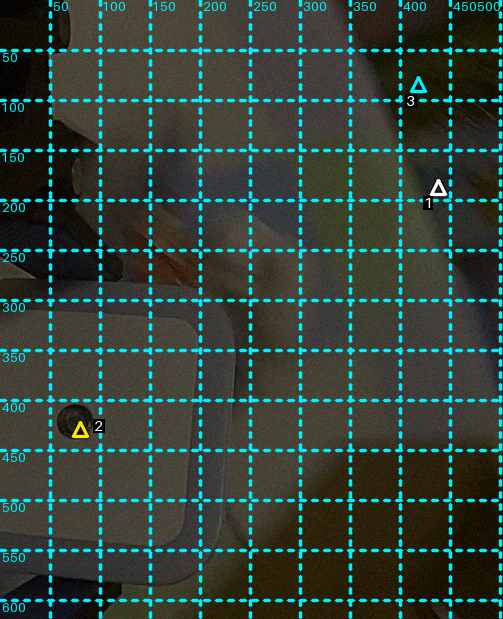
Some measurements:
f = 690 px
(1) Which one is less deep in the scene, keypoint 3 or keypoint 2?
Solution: Keypoint 2
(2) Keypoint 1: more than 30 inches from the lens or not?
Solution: Nope
